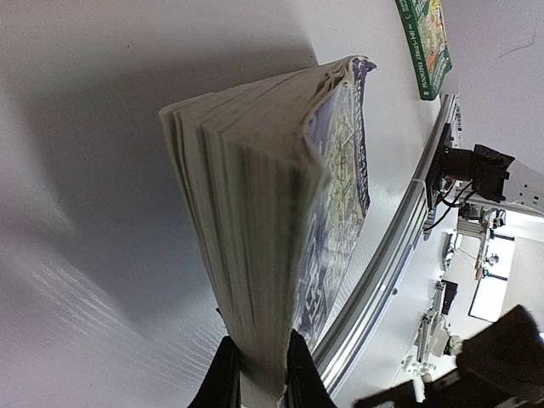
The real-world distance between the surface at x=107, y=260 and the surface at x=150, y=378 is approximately nine centimetres.
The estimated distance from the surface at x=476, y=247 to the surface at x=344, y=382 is four hundred twenty-nine centimetres.
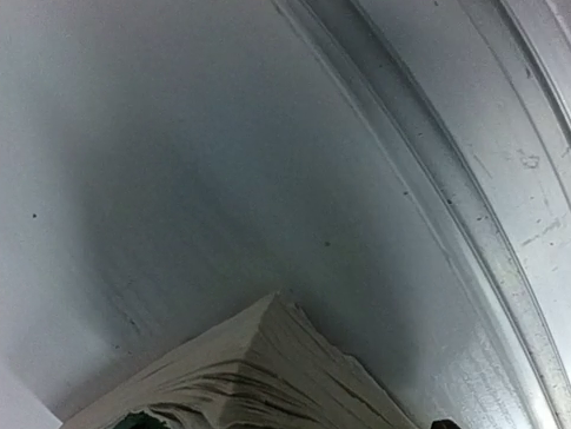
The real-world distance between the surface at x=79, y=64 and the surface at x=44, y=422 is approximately fifteen centimetres.
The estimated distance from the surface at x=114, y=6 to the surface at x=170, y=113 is three centimetres.
